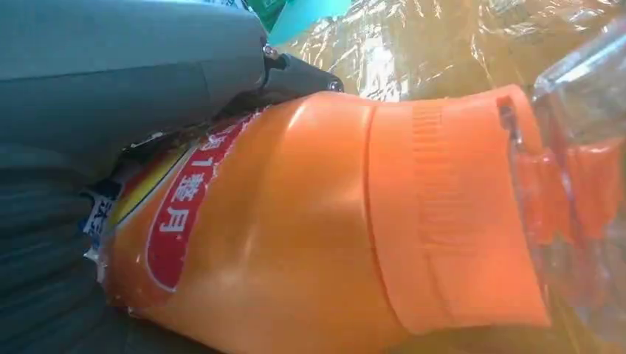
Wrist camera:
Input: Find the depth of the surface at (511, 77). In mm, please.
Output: 144 millimetres
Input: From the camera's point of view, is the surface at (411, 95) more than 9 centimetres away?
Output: Yes
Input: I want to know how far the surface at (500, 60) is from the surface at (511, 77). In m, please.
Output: 0.017 metres
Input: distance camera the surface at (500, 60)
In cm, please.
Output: 15.5 centimetres
